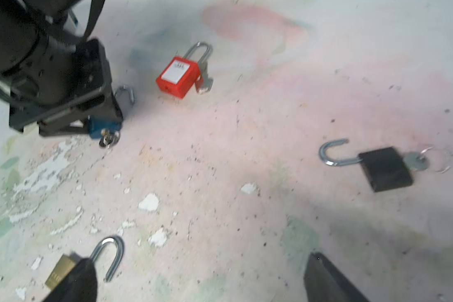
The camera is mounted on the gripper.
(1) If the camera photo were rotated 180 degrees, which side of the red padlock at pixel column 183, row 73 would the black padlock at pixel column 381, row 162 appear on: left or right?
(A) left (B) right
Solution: A
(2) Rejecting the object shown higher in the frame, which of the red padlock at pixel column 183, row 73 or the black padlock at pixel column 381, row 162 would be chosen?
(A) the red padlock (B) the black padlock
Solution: B
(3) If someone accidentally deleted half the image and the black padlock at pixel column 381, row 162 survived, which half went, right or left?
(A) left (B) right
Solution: A
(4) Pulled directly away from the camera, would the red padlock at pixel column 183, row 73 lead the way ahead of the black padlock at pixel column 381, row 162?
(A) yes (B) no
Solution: A
